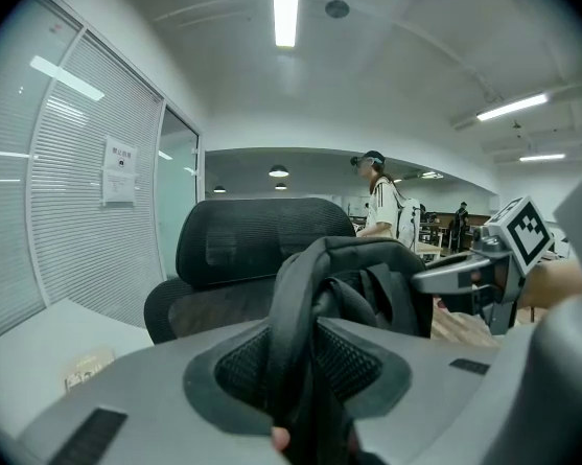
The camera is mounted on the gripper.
- Which is further into the scene, pixel (353,133) or pixel (347,187)?
= pixel (347,187)
- What distance is pixel (165,150) from the camera at in cm? Roughly is fine.
= 136
- Range to pixel (292,117) in cm? Roughly is fine.
= 218
- Tell me which of pixel (357,111) and pixel (263,240) sits nearer to the lens.
= pixel (263,240)
